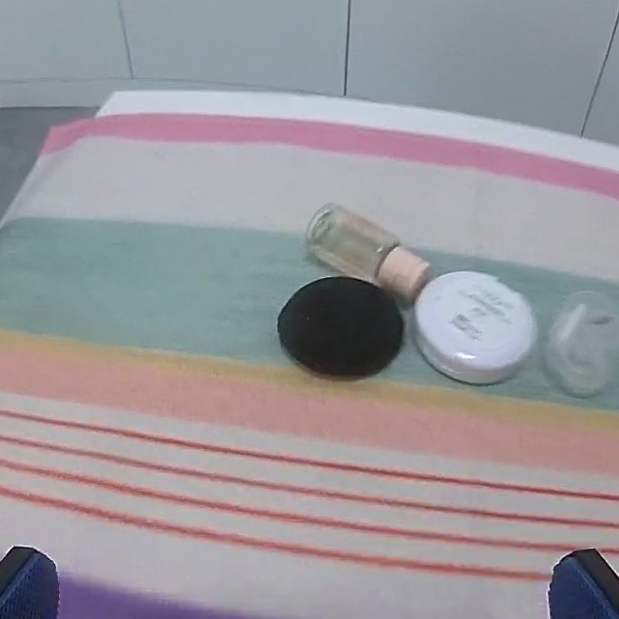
Query: If a robot correctly reported which side of the white compact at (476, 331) the black round sponge puff is on, what did it report, left or right?
Result: left
Query: If I nudge the black round sponge puff away from the white compact, which way does it travel in the photo, left or right?
Result: left
